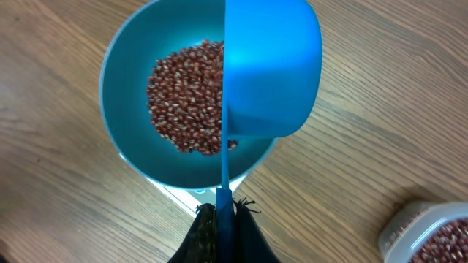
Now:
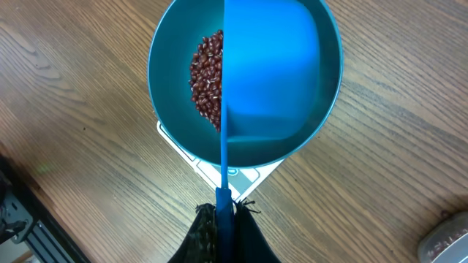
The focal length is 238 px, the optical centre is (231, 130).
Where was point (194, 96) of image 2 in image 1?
[154, 119]
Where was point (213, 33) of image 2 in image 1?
[167, 55]
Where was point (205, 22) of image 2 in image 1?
[157, 45]
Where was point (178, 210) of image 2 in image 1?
[149, 235]
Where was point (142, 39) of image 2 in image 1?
[95, 63]
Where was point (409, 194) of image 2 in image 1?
[365, 192]
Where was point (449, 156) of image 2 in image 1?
[394, 153]
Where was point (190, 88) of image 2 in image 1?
[148, 111]
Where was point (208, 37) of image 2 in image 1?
[162, 60]
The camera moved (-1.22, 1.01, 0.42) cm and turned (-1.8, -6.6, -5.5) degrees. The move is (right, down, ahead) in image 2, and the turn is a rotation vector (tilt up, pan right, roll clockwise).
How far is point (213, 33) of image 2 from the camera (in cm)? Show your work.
In image 1: (167, 55)
Lens distortion: small
With the camera's turn undone = (167, 55) rotated by (1.8, 6.6, 5.5) degrees = (203, 44)
Disparity in y = 44 - 33 = 11 px
Pixels from centre = 44 - 130 = -86 px
Depth = (focal length * move down - pixels from centre * move ahead) / disparity = (238 * 1.01 - (-86) * 0.42) / 11 = (240.38 - (-36.12)) / 11 = 276.5 / 11 = 25.1 cm
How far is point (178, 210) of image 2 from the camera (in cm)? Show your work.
In image 1: (149, 235)
Lens distortion: small
With the camera's turn undone = (149, 235) rotated by (1.8, 6.6, 5.5) degrees = (171, 216)
Disparity in x = 171 - 178 = -7 px, too small to triangulate
Depth by eye: about 34.1 cm
